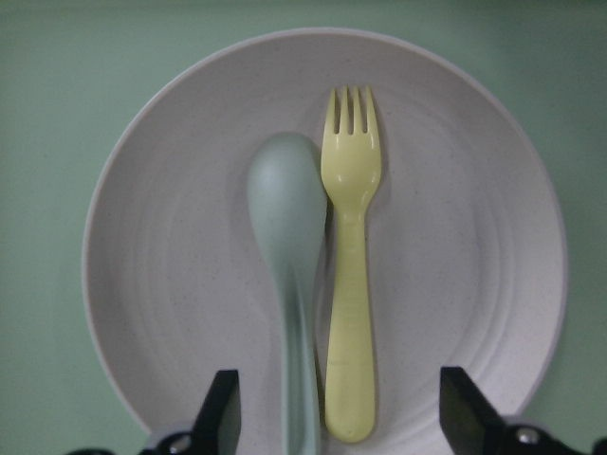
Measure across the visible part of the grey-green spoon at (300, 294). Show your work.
True span: about 13.6 cm
Opposite edges: (277, 134), (320, 433)
Span in pixels = sqrt((320 - 277)^2 + (433 - 134)^2) = 302 px
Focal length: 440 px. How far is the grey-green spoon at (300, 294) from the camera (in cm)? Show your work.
Distance from the camera = focal length * true span / span in pixels = 440 * 13.6 / 302 = 19.8 cm
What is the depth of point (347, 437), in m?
0.192
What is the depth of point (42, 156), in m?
0.214
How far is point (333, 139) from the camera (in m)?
0.196
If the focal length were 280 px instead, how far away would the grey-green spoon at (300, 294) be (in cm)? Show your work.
Distance from the camera = focal length * true span / span in pixels = 280 * 13.6 / 302 = 12.6 cm
